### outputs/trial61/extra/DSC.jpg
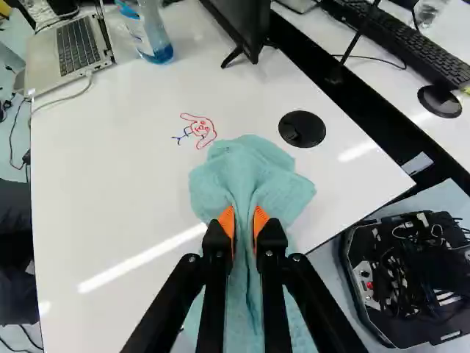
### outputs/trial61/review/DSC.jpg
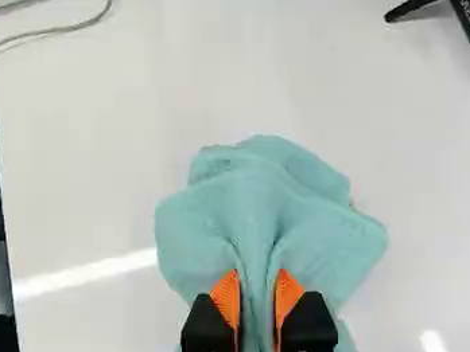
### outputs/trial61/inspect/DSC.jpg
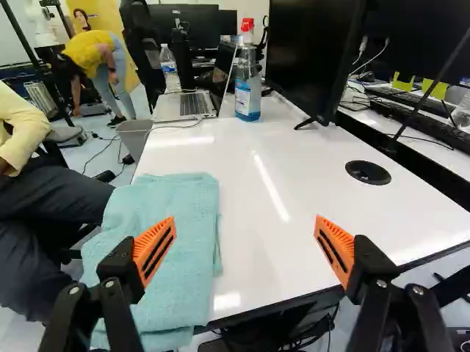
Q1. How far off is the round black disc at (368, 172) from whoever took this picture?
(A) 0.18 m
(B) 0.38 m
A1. B

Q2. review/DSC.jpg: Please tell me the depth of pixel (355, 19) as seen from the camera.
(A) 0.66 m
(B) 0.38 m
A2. B

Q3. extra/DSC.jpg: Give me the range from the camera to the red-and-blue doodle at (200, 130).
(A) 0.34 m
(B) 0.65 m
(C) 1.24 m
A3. A

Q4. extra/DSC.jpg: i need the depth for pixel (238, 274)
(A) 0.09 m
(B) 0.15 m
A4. B

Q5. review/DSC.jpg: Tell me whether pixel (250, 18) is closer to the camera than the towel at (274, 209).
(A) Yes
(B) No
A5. B

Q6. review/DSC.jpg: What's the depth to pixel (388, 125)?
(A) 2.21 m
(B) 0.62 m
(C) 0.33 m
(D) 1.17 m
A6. C

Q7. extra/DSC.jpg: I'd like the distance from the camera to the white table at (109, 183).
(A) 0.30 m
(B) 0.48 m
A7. A

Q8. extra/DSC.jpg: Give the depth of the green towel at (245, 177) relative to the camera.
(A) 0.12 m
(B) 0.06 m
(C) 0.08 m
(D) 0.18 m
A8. D

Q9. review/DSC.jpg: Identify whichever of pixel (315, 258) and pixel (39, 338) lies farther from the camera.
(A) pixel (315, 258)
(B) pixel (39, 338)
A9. B

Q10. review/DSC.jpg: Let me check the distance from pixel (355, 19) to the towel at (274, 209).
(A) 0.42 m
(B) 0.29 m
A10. B

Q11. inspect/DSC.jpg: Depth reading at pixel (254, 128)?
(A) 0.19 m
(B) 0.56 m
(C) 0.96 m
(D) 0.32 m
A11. B

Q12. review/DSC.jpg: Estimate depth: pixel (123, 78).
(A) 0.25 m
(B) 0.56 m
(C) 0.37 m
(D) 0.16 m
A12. C

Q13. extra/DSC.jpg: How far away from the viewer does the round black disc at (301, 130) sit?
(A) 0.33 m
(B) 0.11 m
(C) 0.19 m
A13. A

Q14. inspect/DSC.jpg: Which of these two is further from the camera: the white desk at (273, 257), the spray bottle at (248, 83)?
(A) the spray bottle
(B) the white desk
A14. A

